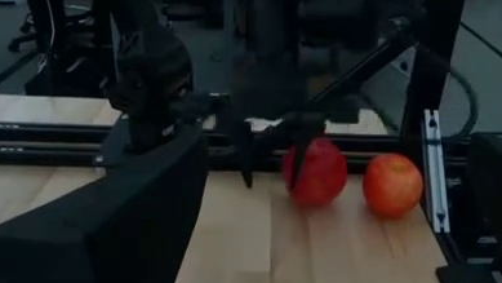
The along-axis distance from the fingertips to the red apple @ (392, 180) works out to 332 millimetres.
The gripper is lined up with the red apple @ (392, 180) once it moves 89 millimetres right and 226 millimetres down.
